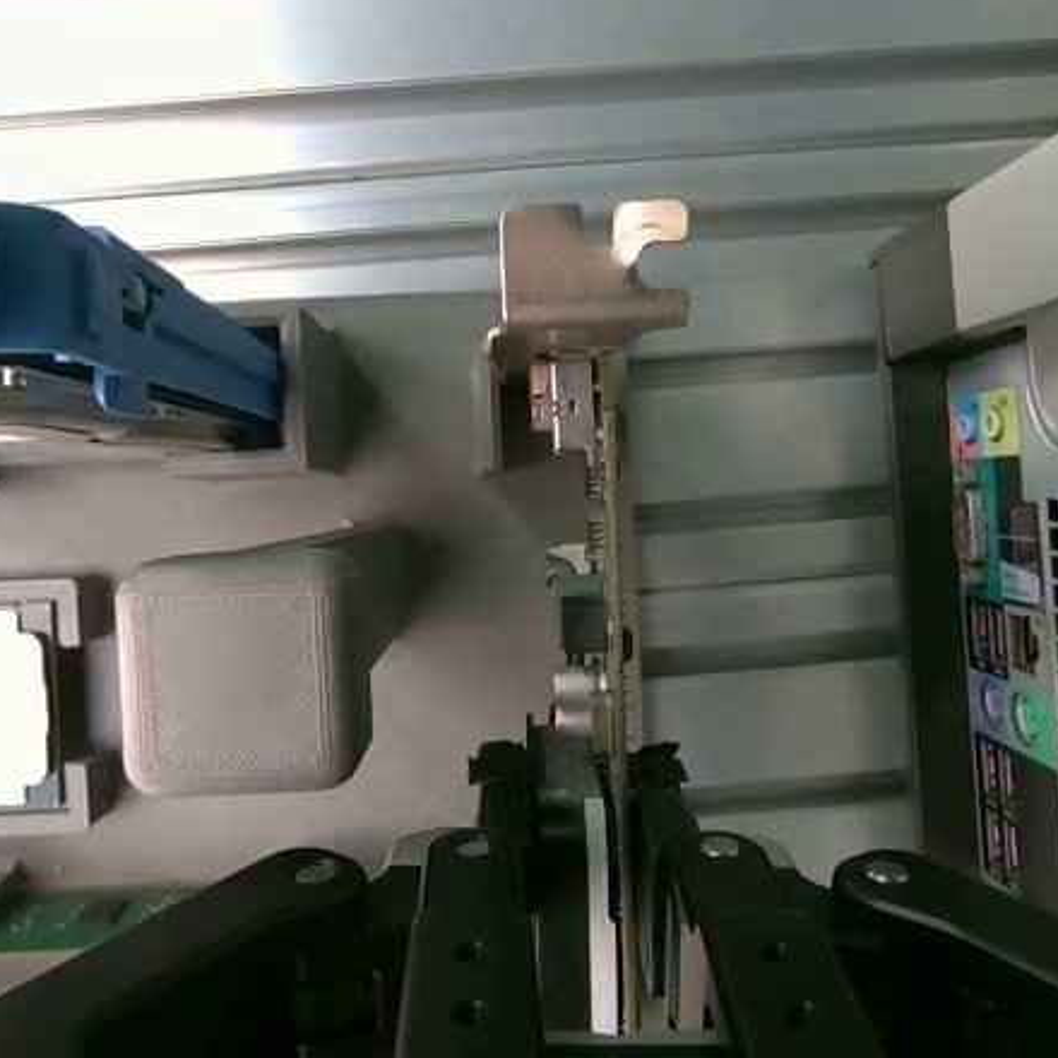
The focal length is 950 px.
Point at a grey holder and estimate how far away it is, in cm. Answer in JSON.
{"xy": [251, 648], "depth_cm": 11.4}
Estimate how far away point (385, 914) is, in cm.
10.3
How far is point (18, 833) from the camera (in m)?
0.240
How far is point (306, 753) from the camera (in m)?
0.114
